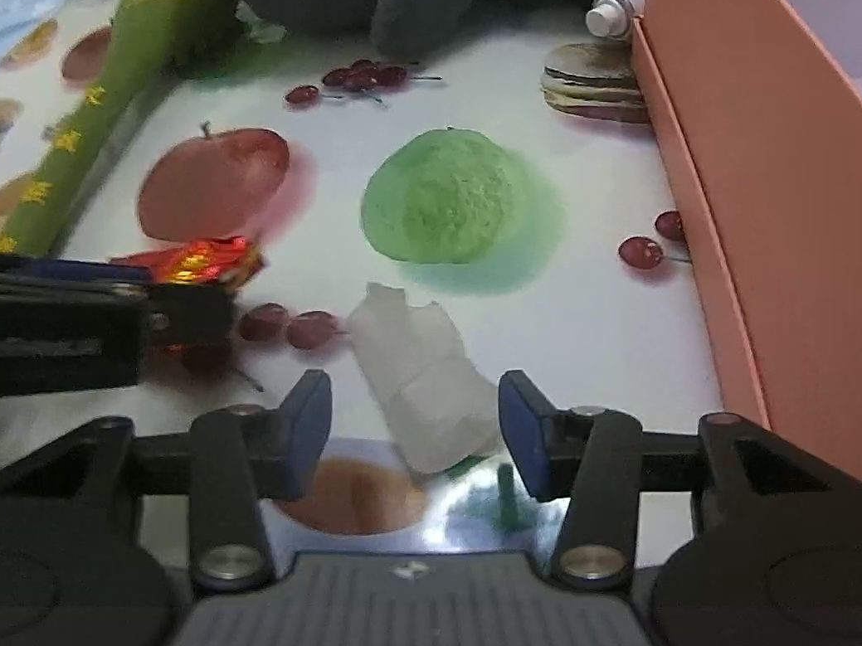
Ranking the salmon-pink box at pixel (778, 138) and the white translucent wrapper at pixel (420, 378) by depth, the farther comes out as the white translucent wrapper.
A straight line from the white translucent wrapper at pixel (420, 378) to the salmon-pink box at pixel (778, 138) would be 13.1 centimetres long.
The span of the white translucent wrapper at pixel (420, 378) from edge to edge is 3.5 centimetres.
